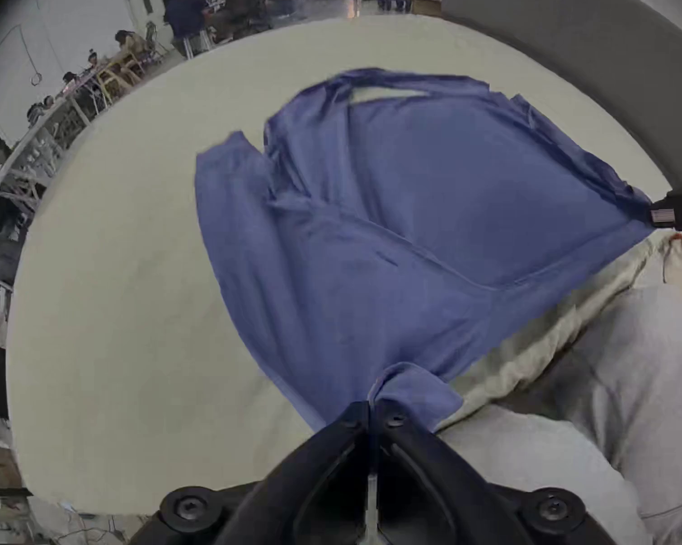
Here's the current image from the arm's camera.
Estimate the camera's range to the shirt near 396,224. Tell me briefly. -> 27 centimeters or so.
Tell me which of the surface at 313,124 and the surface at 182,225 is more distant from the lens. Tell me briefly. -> My answer is the surface at 313,124.
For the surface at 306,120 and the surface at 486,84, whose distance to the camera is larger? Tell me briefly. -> The surface at 486,84 is further.
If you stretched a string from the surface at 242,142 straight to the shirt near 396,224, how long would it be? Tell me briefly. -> Roughly 28 centimeters in a straight line.
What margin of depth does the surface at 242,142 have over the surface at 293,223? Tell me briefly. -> That's about 8 centimeters.
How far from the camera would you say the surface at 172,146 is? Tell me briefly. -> About 39 centimeters.
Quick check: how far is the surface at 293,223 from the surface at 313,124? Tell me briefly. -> Roughly 18 centimeters.
